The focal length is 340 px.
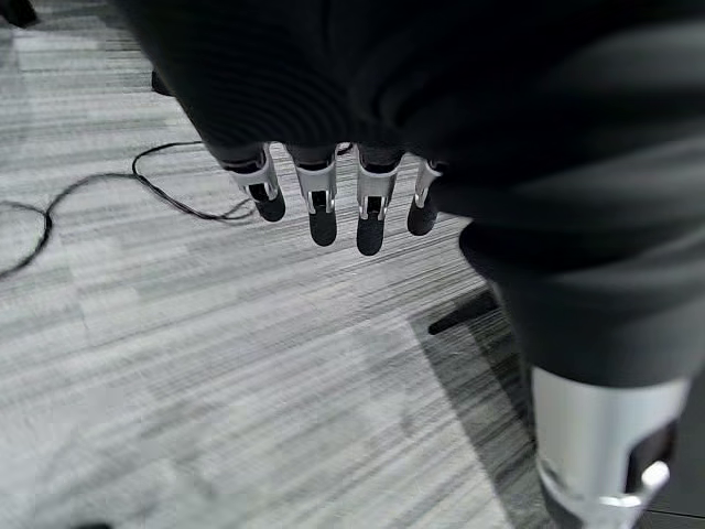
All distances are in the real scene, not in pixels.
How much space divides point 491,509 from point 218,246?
0.768 meters

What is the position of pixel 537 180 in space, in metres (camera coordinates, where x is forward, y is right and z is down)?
(0.054, 0.028, -0.016)

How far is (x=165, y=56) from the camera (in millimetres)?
68

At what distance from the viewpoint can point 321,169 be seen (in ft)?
0.444

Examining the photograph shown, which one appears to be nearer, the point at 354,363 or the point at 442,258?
the point at 354,363

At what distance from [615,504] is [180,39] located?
0.139m

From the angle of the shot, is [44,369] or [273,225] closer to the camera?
[44,369]

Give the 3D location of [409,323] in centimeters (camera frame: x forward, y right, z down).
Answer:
(79.2, 11.5, 9.1)

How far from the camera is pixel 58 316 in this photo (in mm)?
515

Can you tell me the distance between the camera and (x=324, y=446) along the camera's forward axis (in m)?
0.611

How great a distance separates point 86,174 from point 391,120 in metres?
0.750

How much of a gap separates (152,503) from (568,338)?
0.606m

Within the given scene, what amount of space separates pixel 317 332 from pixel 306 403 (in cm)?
13.7

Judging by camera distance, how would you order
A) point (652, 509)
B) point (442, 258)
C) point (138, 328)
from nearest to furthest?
point (652, 509) < point (138, 328) < point (442, 258)

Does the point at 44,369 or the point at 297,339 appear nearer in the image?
the point at 44,369

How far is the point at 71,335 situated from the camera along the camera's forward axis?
20.18 inches

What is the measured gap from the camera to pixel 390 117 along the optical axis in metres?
0.067

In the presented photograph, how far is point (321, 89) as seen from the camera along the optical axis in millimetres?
69

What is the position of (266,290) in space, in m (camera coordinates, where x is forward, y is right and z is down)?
(0.675, -0.185, 0.012)

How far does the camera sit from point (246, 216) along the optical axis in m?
0.714

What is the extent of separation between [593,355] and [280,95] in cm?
8.2

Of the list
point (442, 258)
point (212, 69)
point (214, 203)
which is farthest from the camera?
point (442, 258)

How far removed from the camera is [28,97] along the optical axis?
61.4 centimetres
